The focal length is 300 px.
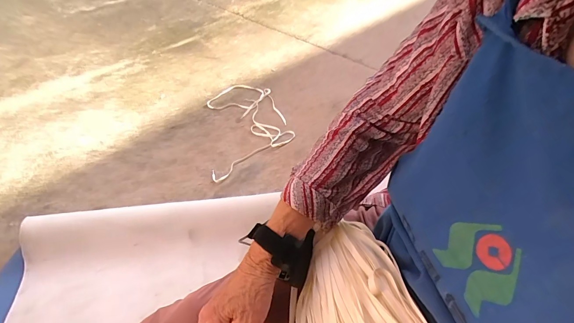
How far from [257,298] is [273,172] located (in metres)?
0.727

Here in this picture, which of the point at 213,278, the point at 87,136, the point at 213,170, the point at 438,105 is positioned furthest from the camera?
the point at 87,136

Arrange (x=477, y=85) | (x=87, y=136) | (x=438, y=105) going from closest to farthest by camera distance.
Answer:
(x=477, y=85), (x=438, y=105), (x=87, y=136)

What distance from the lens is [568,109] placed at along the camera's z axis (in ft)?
0.516

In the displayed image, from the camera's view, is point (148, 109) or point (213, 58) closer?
point (148, 109)

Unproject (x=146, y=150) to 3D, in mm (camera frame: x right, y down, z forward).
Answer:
(-546, -44, 1168)

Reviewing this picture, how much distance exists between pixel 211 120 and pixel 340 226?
1.010 m

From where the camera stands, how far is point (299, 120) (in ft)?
4.083

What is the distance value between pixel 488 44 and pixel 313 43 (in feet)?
5.649

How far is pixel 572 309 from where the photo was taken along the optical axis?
0.169 metres

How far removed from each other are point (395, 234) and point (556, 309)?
189 millimetres

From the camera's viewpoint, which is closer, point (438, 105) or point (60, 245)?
point (438, 105)

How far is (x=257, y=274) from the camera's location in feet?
1.014

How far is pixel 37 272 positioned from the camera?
0.789 m

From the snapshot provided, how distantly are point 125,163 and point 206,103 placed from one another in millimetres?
441

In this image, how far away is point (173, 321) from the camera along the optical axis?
39.9cm

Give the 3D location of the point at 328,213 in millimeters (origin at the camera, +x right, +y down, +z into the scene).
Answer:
(47, 59, 340)

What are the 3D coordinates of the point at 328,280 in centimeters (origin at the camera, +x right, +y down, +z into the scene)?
(4.6, 13.4, 33.8)

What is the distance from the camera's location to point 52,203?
1.017m

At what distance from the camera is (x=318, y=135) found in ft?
3.962

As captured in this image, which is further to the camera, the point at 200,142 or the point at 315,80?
the point at 315,80

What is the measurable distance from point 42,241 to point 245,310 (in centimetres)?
81.5

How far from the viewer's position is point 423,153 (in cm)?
27.8
